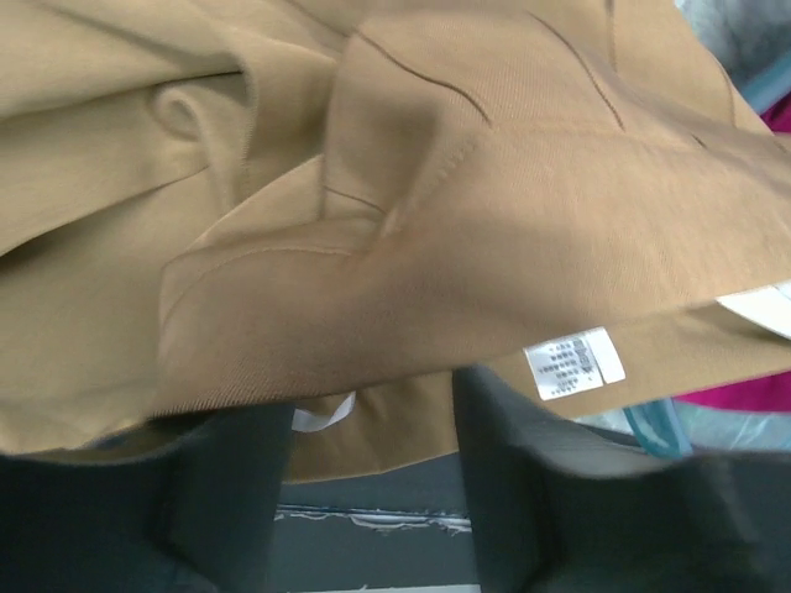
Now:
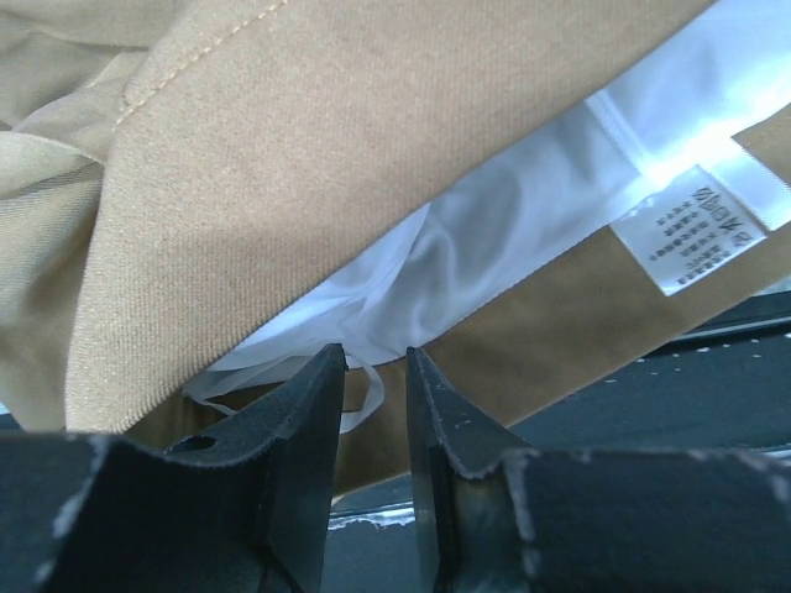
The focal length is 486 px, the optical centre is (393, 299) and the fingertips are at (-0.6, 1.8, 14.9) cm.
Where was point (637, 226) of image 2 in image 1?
[536, 345]
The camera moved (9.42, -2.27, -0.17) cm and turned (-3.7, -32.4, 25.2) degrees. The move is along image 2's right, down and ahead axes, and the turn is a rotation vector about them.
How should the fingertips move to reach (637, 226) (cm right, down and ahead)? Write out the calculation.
Match in image 1: (536, 345)
Lens distortion: small
Without the rotation = (536, 345) rotated by (3.7, 32.4, -25.2) degrees = (938, 152)
Parallax in x = 938 - 637 = 301 px
Pixels from centre = 938 - 393 = 545 px
Depth = (focal length * move right - pixels from centre * move ahead) / parallax = (486 * 9.42 - 545 * (-0.17)) / 301 = (4578.12 - (-92.65)) / 301 = 4670.77 / 301 = 15.5 cm
Right of the camera = (x - centre x) * depth / focal length = (637 - 393) * 15.5 / 486 = 7.8 cm
Down from the camera = (y - centre y) * depth / focal length = (226 - 299) * 15.5 / 486 = -2.3 cm
From the fingertips = (right, down, depth) - fingertips = (7.8, -2.3, 15.5) - (-0.6, 1.8, 14.9) = (8.4, -4.1, 0.6) cm
Between the fingers? no
